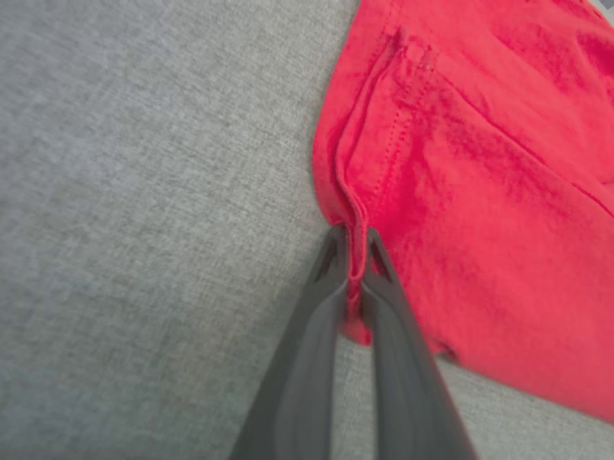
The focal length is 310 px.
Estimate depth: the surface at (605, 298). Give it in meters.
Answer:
approx. 0.115 meters
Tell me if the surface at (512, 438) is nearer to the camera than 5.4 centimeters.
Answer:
no
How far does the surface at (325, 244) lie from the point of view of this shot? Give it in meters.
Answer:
approx. 0.092 meters
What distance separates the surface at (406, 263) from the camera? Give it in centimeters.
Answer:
approx. 9.9 centimeters
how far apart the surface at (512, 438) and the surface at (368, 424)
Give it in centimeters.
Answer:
approx. 6.1 centimeters
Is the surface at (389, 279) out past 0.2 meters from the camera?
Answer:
no
